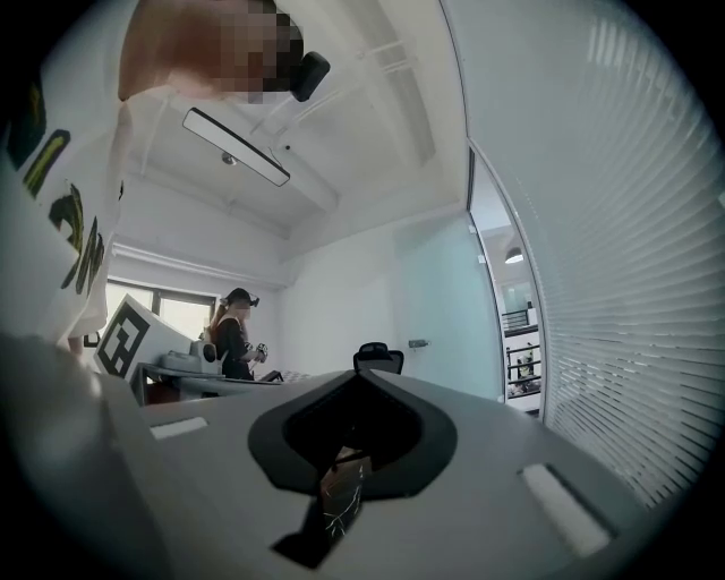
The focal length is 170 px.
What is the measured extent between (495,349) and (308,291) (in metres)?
2.504

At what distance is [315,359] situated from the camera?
7.487ft

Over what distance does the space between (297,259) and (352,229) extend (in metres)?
1.143

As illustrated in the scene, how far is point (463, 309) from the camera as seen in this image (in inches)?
62.29

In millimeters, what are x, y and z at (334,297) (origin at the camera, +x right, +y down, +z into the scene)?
(-389, 148, 2317)

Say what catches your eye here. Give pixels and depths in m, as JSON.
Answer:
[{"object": "person", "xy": [236, 335], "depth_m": 1.185}]

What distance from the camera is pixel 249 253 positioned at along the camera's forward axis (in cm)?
247.8

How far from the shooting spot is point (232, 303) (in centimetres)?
128.1

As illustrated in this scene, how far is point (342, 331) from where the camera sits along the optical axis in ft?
7.089

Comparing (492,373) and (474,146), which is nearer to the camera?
(474,146)

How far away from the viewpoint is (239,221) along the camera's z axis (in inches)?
93.30

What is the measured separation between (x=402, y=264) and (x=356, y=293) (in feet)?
2.245

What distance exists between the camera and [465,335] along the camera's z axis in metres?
1.535

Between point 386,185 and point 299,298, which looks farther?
point 299,298

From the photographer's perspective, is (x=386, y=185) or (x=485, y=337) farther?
(x=386, y=185)

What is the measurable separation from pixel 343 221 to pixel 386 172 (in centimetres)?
102.1

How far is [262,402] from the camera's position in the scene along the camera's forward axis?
62 millimetres

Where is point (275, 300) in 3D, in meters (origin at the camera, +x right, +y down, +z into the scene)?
(-1.560, 0.254, 2.862)
